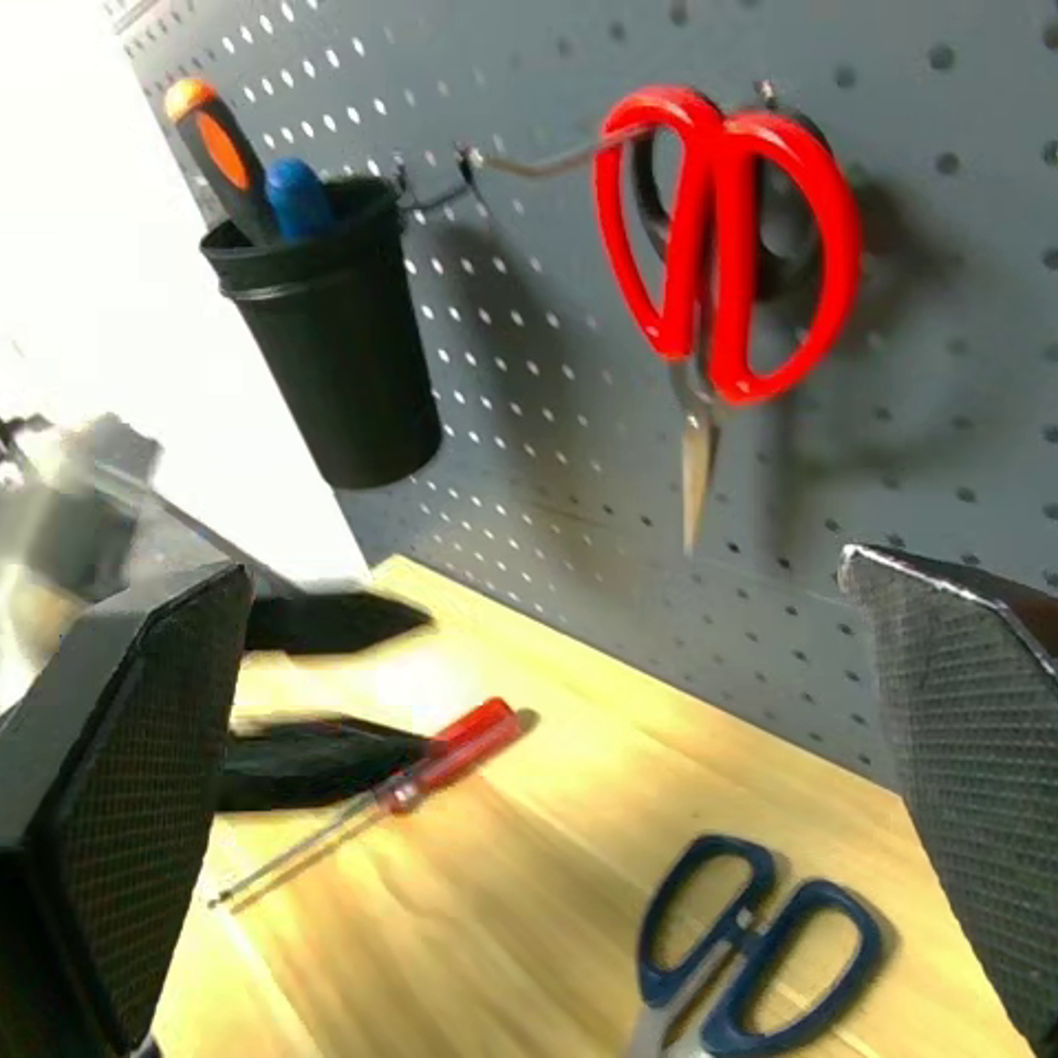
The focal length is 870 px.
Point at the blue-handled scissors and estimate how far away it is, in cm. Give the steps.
Location: (666, 990)
Endpoints: (640, 942), (875, 967)
Size in pixels = √((875 − 640)² + (967 − 942)²) = 236 px
True size ≈ 8.6 cm
Depth = focal length × true size ÷ size in pixels = 870 × 8.6 ÷ 236 = 31.7 cm
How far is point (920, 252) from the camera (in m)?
0.235
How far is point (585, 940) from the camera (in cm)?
35.7
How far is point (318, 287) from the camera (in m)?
0.333
